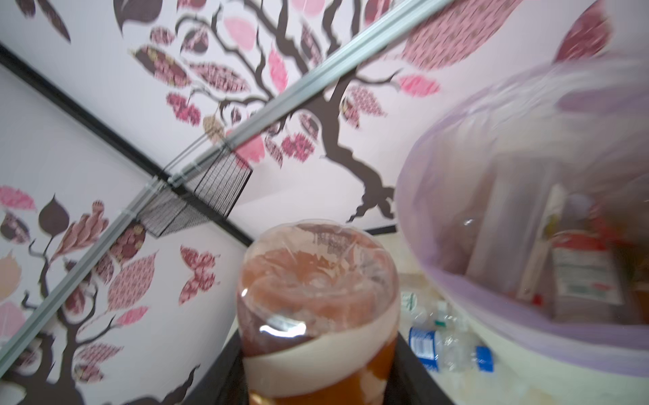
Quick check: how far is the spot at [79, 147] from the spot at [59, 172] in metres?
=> 0.080 m.
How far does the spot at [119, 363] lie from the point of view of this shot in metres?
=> 0.596 m.
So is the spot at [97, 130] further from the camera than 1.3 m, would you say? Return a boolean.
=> False
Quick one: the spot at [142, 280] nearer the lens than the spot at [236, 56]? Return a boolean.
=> False
